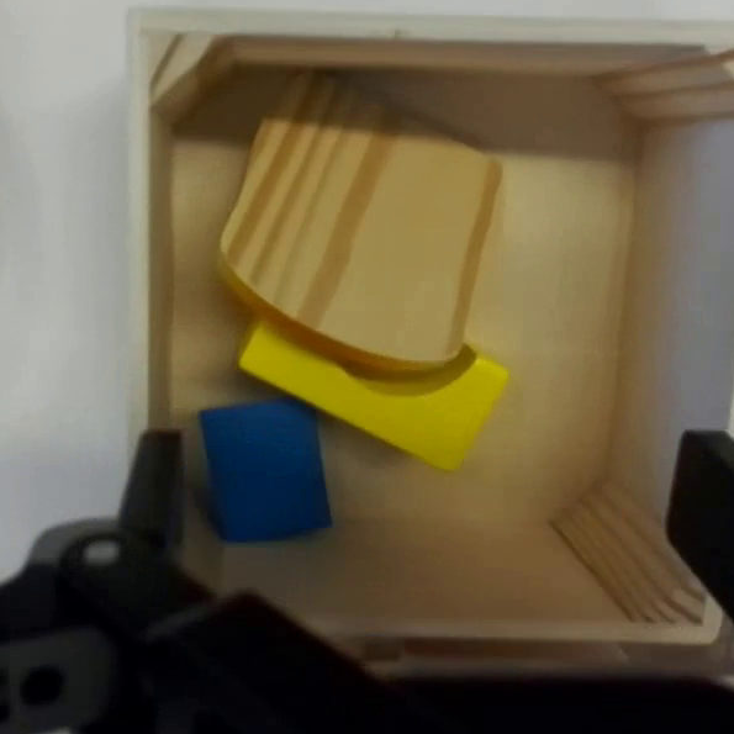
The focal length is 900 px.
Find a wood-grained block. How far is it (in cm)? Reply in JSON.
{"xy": [370, 223], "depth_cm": 21.2}
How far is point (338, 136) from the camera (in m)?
0.22
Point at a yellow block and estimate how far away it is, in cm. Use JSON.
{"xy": [383, 392], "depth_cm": 21.7}
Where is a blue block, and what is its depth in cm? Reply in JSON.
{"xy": [263, 473], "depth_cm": 23.3}
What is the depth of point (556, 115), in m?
0.23
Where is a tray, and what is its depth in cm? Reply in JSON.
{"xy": [444, 28], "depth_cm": 17.4}
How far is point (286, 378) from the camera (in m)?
0.22
